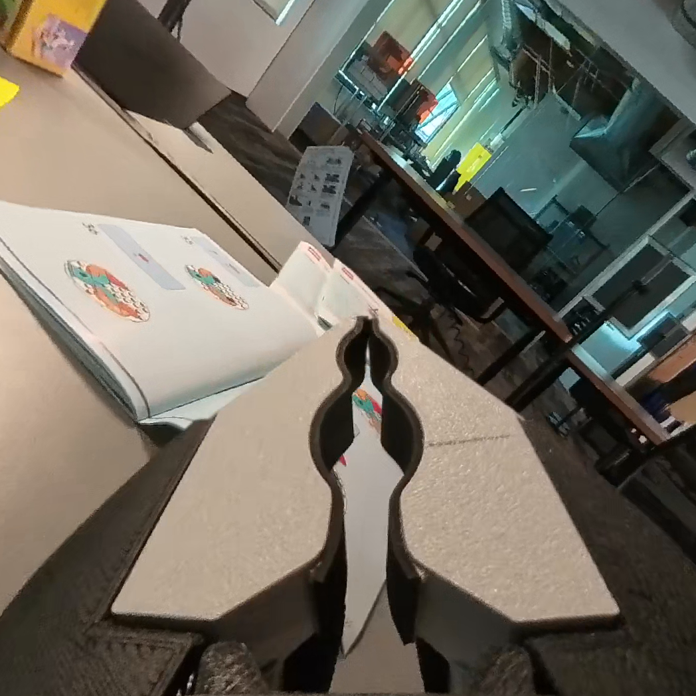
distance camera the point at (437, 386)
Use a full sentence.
The range from the camera to the point at (437, 386) is 0.104 metres.
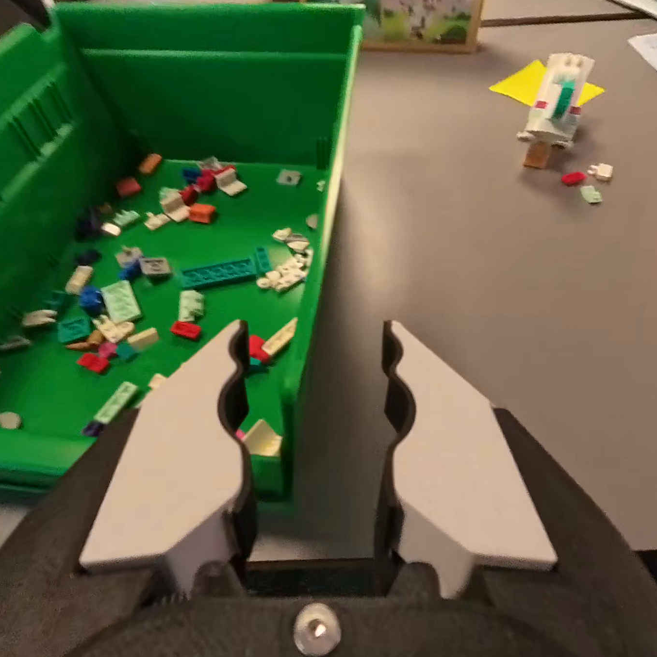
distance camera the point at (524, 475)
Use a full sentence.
The range from the camera to the point at (524, 475) is 0.074 metres.
